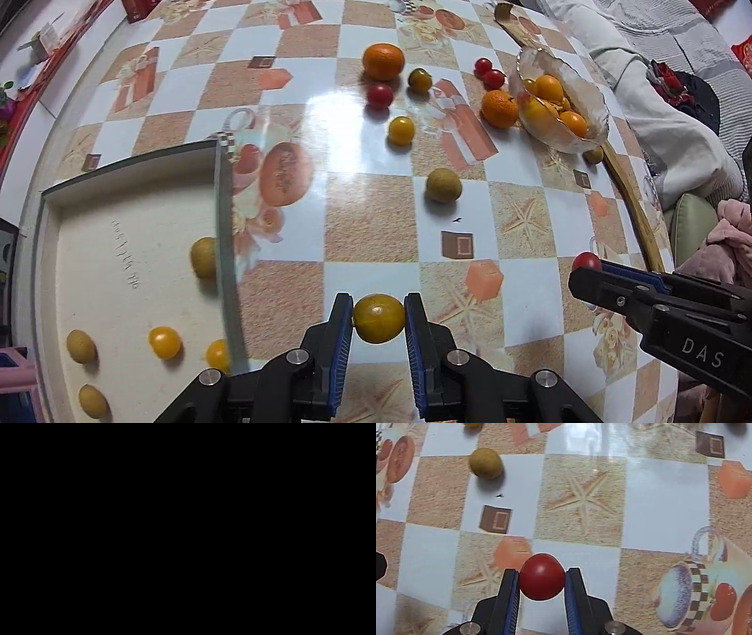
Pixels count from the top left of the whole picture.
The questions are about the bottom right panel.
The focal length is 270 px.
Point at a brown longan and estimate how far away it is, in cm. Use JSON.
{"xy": [486, 463], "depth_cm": 19.5}
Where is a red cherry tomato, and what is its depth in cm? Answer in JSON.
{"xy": [541, 577], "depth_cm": 11.2}
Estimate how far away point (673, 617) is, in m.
0.154
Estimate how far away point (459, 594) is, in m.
0.201
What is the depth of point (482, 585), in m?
0.197
